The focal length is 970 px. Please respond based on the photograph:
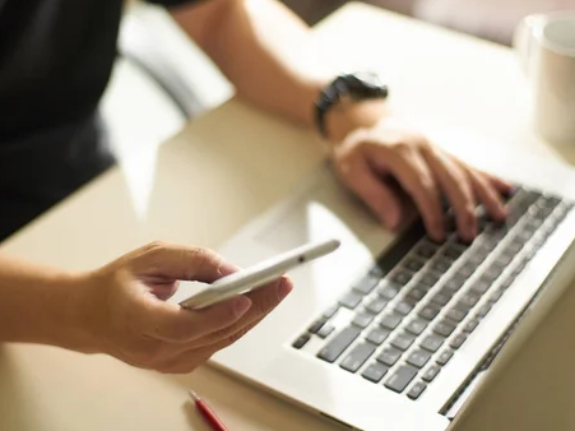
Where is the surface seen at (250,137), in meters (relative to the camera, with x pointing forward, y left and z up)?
(1.08, 0.04, 0.09)

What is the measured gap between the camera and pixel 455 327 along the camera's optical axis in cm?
79

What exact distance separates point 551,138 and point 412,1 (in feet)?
4.43

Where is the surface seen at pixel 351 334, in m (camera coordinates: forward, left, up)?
(0.78, -0.05, -0.10)

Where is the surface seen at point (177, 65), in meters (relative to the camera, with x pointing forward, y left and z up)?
(1.41, 0.16, 0.22)

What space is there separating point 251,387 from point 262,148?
355 mm

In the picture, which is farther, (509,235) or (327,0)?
(327,0)

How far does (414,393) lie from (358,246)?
7.9 inches

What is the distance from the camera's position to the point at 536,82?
1.02 metres

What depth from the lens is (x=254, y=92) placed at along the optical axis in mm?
1135

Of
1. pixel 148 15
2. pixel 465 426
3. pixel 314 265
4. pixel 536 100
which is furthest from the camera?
pixel 148 15

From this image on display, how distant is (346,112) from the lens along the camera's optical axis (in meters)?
1.06

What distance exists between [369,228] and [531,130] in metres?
0.25

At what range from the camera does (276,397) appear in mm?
760

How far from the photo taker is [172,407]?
0.76 m

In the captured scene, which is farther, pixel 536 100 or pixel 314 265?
pixel 536 100

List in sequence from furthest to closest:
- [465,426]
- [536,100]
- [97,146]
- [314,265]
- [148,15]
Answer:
[148,15] → [97,146] → [536,100] → [314,265] → [465,426]

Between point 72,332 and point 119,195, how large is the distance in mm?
250

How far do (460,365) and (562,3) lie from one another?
1.46 m

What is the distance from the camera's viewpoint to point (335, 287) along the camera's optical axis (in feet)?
2.78

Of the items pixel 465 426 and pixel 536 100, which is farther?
pixel 536 100

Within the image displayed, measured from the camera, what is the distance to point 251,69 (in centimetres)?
115

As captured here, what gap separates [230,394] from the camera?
30.3 inches
